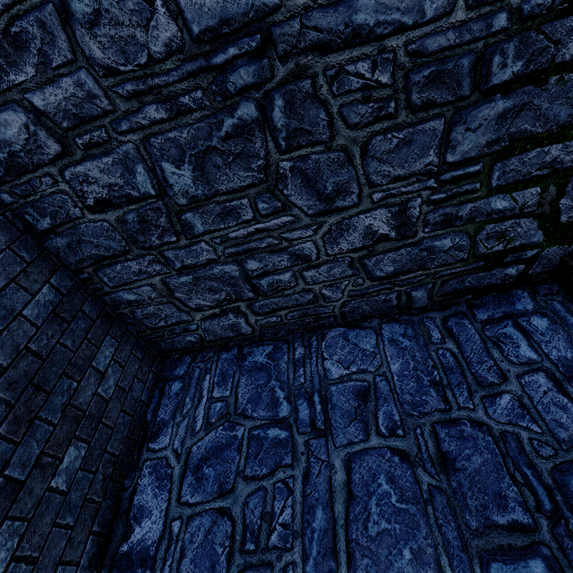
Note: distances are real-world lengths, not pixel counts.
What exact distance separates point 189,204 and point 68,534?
8.88 ft

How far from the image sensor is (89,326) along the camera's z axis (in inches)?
110

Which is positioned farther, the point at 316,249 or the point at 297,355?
the point at 297,355

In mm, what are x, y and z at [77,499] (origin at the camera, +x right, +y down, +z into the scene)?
(-1690, 1719, 2316)

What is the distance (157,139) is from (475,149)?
2.24 metres

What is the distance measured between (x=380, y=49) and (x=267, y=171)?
0.98m

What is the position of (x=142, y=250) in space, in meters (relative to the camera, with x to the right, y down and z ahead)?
(-1.30, -0.33, 2.58)

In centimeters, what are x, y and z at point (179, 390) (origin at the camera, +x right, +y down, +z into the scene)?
(-125, 122, 335)

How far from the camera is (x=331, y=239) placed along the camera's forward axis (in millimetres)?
2539

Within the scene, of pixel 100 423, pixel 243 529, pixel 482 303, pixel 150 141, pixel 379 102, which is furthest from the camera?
pixel 482 303

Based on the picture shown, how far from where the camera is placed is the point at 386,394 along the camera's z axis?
8.63ft

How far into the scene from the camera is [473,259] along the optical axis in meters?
2.71

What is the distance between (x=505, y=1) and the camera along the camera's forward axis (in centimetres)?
153

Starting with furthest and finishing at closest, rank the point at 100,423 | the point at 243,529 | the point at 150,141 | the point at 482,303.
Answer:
the point at 482,303
the point at 100,423
the point at 243,529
the point at 150,141

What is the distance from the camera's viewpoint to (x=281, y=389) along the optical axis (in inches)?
117

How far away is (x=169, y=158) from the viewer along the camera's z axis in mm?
2055

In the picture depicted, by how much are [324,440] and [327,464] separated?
0.61ft

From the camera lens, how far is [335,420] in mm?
2600

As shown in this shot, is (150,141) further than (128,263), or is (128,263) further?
(128,263)

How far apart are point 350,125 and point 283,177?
1.88 ft

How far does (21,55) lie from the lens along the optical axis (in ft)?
5.42

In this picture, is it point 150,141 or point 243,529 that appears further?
point 243,529

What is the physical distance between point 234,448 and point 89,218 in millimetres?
2385
